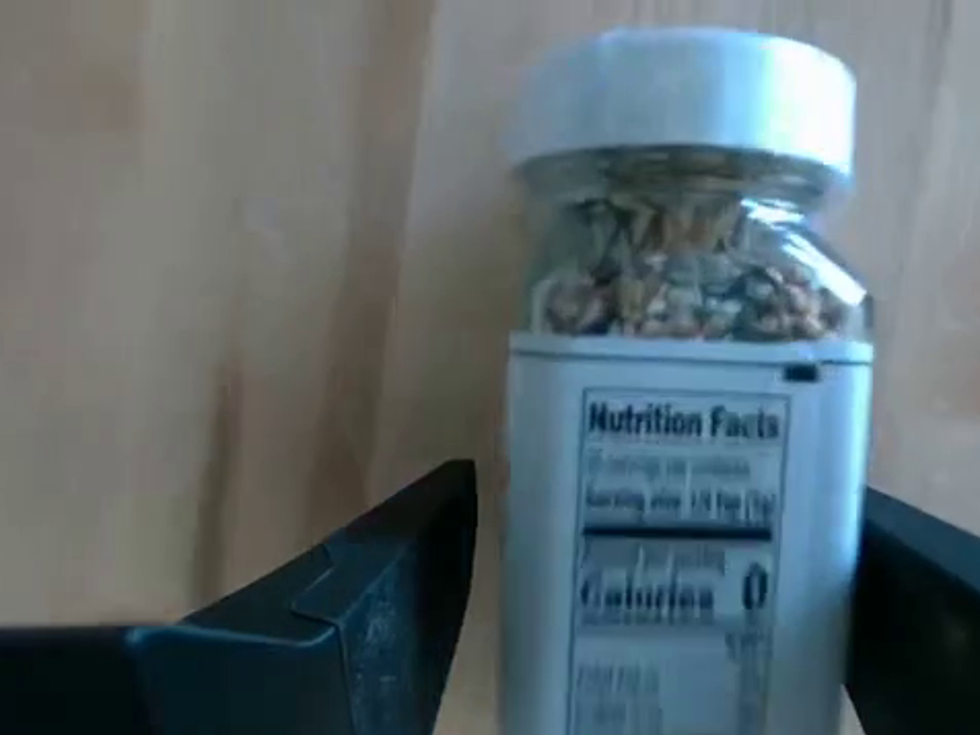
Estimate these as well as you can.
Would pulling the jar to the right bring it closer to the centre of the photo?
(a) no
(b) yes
a
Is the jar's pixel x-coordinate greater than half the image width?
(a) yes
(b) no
a
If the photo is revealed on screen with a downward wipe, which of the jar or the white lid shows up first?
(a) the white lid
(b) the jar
a
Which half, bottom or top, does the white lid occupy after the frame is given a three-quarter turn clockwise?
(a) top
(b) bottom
a
